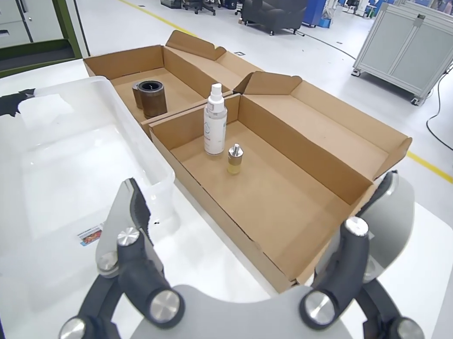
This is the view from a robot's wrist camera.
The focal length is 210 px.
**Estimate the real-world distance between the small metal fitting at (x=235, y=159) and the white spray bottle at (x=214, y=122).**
2.8 inches

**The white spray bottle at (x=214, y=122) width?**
1.5 inches

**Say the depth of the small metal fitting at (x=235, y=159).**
14.1 inches

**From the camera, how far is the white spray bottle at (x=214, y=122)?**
13.9 inches

